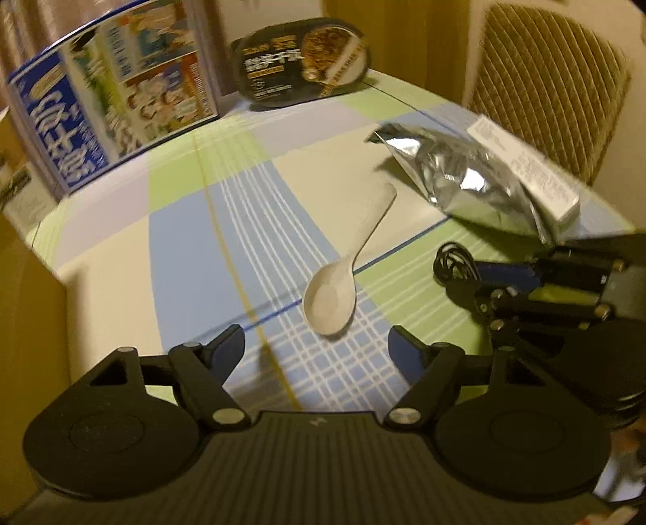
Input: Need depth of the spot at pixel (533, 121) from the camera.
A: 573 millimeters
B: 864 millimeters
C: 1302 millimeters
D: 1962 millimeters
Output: A
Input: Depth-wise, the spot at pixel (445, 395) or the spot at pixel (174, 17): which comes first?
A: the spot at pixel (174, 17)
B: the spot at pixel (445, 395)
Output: B
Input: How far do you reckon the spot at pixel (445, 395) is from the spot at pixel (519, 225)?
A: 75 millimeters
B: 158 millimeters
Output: B
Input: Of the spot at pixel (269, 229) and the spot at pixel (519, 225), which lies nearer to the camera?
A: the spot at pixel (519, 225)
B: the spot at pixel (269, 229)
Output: A
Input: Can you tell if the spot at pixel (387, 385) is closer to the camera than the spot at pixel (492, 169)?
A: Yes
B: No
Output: A
